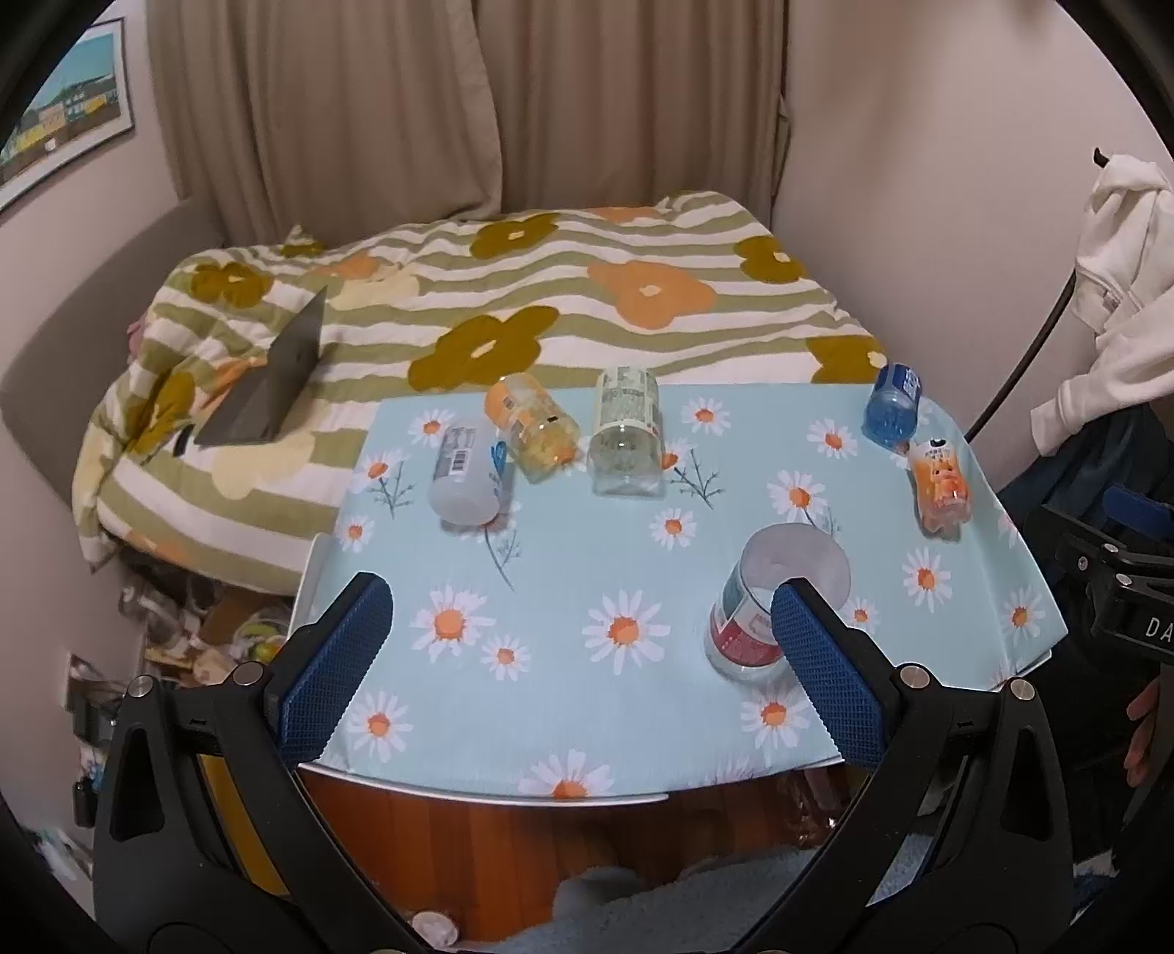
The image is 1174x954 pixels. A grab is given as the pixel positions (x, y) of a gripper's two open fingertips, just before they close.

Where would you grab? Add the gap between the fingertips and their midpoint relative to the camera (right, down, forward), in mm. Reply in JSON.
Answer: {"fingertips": [[583, 420], [668, 422]], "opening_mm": 79, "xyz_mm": [39, -26, 414]}

